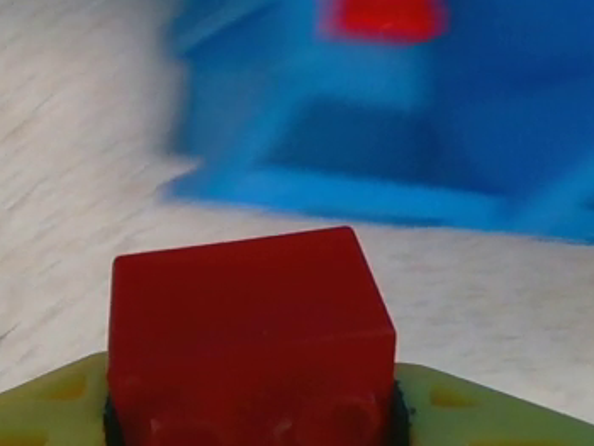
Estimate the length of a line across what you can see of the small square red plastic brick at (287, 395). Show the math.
Real span ~ 3.2 cm
Edges: (111, 395), (389, 395)
Span in the image = 389 - 111 = 278 px
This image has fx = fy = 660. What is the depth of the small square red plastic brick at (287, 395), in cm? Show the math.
Distance = focal length * real span / span in the image = 660 * 3.2 / 278 = 7.6 cm
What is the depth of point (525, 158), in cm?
27.2
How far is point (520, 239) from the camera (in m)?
0.36
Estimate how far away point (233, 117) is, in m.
0.21
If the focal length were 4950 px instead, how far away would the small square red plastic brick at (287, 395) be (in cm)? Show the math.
Distance = focal length * real span / span in the image = 4950 * 3.2 / 278 = 57.0 cm
